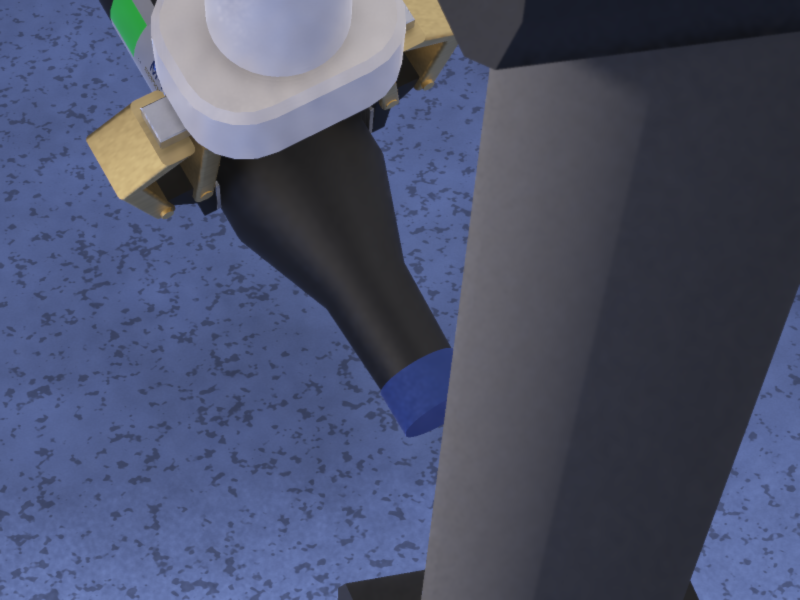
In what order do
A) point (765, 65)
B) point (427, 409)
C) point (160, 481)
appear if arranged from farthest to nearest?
point (160, 481) > point (427, 409) > point (765, 65)

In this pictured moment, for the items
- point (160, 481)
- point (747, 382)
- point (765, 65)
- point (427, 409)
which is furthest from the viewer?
point (160, 481)

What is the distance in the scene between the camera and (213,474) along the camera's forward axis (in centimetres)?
66.7

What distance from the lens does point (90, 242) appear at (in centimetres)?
77.4

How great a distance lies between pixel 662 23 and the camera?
0.619ft

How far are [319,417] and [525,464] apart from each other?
1.358ft

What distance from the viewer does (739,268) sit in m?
0.237

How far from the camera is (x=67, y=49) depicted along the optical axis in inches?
35.16

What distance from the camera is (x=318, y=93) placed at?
0.576m

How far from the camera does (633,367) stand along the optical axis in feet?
0.827

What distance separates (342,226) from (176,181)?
0.059 meters

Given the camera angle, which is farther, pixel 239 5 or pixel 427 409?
pixel 427 409

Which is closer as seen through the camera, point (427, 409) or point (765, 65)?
point (765, 65)

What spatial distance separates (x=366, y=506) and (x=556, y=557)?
362mm

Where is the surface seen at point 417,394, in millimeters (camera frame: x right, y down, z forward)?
(6, 32, 624)

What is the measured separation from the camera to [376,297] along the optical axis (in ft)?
2.079

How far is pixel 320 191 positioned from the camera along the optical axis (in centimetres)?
63.5

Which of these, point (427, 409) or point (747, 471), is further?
point (747, 471)

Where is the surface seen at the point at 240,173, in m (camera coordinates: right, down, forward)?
(-0.055, -0.044, 0.642)

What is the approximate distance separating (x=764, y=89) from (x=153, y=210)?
435 mm

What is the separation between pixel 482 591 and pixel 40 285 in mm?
468

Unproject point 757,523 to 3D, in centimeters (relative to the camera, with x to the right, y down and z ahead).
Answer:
(12.5, 7.8, 64.7)

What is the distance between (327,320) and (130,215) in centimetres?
11.1
